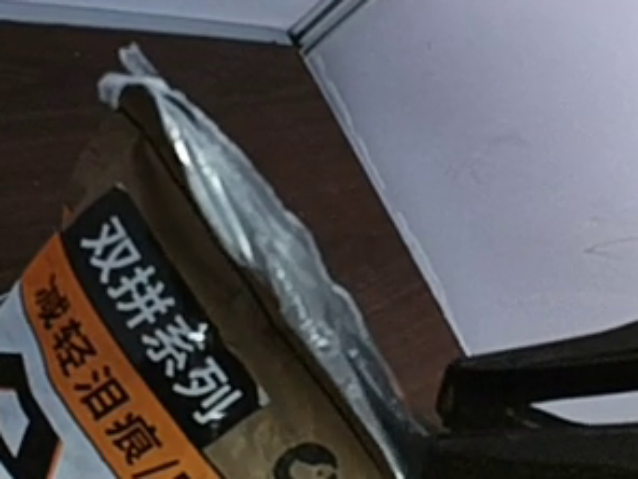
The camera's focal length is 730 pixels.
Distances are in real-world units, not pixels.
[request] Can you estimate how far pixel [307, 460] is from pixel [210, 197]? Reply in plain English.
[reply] Around 6.5 cm, point to point.
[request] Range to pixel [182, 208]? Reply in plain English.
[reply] That's 15.1 cm.
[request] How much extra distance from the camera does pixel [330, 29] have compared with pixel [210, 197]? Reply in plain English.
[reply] It's 69.3 cm farther away.
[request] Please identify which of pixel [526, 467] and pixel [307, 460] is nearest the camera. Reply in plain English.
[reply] Pixel [526, 467] is the nearer one.
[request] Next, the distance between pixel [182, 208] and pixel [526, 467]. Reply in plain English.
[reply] About 8.5 cm.
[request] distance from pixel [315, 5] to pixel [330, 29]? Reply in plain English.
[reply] My estimate is 3.4 cm.
